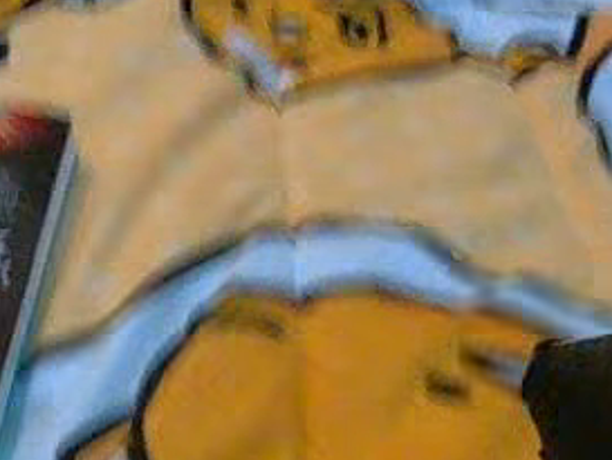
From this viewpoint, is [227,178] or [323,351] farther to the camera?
[227,178]

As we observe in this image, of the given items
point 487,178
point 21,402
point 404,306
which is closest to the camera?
point 21,402

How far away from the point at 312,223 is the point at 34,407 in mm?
116

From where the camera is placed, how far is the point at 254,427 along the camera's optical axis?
243 millimetres

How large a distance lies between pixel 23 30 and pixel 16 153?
0.106 metres

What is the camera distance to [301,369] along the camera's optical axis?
0.260 metres

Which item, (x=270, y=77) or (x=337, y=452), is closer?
(x=337, y=452)

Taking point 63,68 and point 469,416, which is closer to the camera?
point 469,416

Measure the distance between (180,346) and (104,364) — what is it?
23 millimetres

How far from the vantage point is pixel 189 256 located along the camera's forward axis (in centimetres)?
28.7

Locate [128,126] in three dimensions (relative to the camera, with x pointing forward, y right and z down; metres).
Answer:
(0.333, -0.066, -0.038)

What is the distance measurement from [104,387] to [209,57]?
0.177 m

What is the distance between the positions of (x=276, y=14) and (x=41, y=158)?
16.0 cm

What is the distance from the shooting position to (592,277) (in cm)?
31.2

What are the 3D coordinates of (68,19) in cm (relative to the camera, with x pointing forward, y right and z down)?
(38.7, -10.2, -9.0)

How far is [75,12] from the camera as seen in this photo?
392 millimetres

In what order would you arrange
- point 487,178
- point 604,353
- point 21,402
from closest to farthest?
point 604,353
point 21,402
point 487,178

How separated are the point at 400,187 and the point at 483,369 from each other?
86 millimetres

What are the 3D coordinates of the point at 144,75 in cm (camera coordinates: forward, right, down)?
(36.1, -6.5, -6.1)

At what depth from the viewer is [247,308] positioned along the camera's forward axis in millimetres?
274

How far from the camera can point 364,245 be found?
0.997 ft

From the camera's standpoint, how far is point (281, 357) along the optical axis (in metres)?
0.262

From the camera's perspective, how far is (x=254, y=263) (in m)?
0.289
